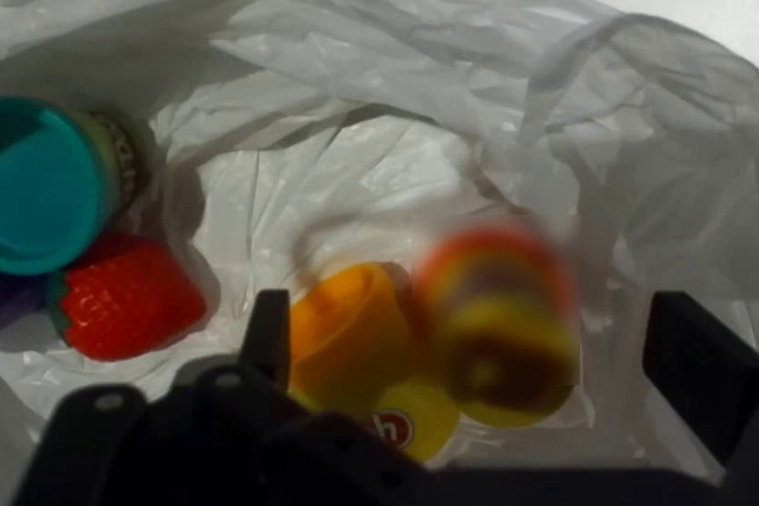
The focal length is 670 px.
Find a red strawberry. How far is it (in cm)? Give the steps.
Location: (138, 303)
Edges: (68, 344), (175, 260)
Size in the image = √((175 − 68)² + (344 − 260)²) = 136 px
Physical size ≈ 4.3 cm
Depth = focal length × physical size ÷ size in the image = 670 × 4.3 ÷ 136 = 21.2 cm
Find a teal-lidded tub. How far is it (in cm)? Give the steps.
Location: (16, 191)
Edges: (12, 275), (47, 103)
Size in the image = √((47 − 12)² + (275 − 103)²) = 176 px
Physical size ≈ 5.1 cm
Depth = focal length × physical size ÷ size in the image = 670 × 5.1 ÷ 176 = 19.4 cm
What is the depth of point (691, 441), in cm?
19.2
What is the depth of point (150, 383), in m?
0.251
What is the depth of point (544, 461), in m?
0.242
